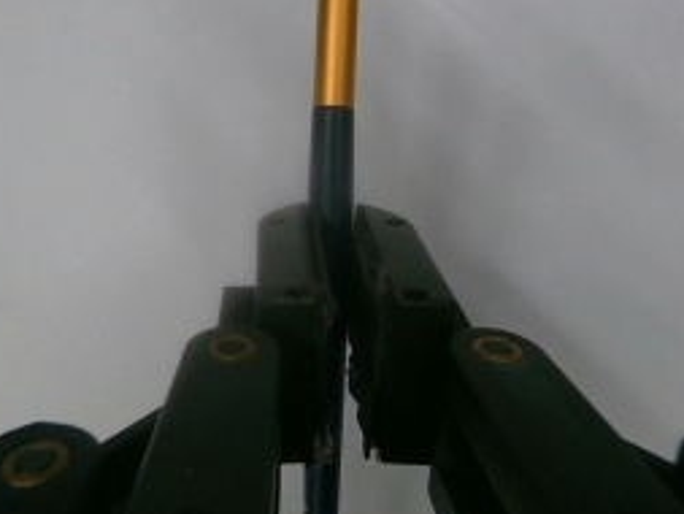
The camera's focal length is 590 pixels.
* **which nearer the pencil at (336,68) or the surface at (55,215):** The pencil at (336,68)
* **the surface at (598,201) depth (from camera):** 16.7 cm
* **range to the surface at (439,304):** 7.6 cm
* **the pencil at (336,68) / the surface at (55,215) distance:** 10.7 cm
